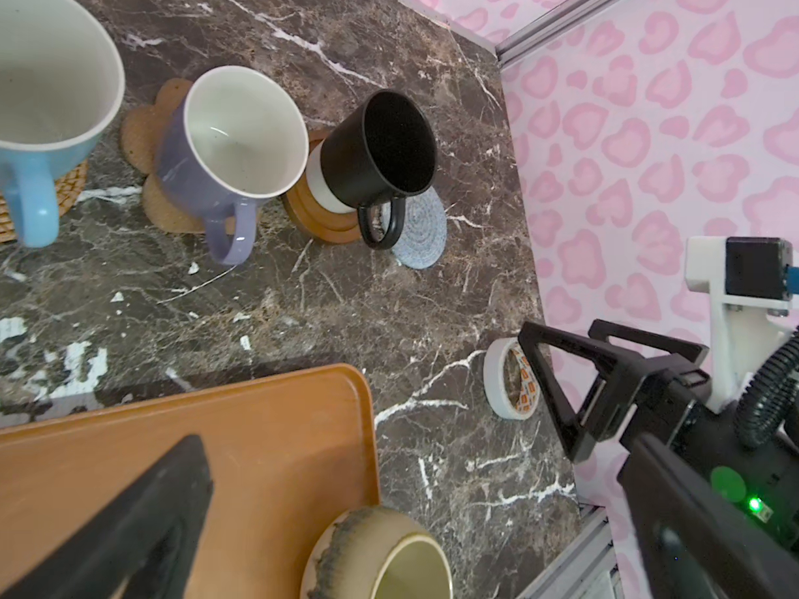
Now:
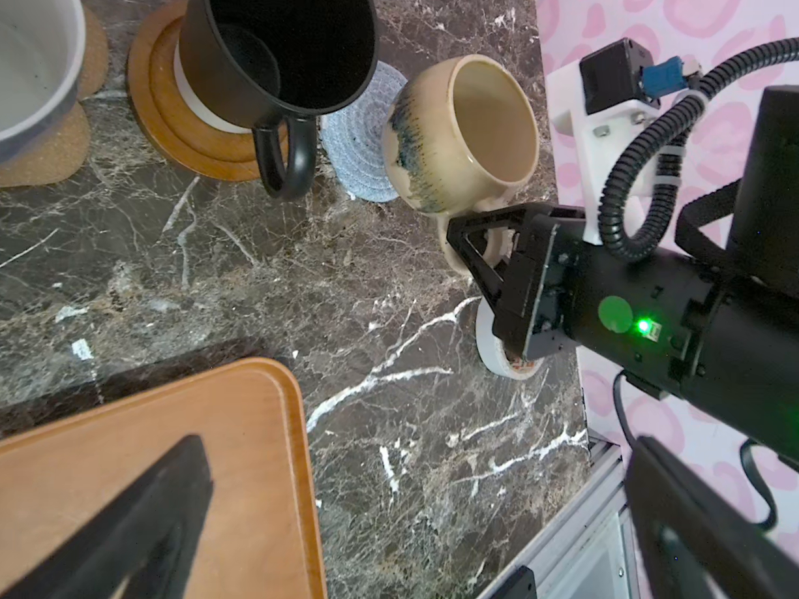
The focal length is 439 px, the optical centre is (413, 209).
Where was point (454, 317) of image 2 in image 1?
[467, 363]
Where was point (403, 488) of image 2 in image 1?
[435, 498]
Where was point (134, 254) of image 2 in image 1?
[276, 284]
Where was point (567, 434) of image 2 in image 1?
[559, 484]
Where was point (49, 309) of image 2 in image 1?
[231, 313]
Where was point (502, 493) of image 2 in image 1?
[510, 525]
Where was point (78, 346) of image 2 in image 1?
[243, 340]
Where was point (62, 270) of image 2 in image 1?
[239, 289]
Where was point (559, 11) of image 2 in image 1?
[529, 147]
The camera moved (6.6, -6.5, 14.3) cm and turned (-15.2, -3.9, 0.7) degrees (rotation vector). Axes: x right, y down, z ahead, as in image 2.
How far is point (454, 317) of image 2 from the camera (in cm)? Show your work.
Same point in image 1: (467, 363)
Lens distortion: small, but non-square pixels can throw off triangulation
Depth: about 40.8 cm
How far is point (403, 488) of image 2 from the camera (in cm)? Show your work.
Same point in image 1: (435, 498)
Lens distortion: small, but non-square pixels can throw off triangulation
Depth: about 35.8 cm
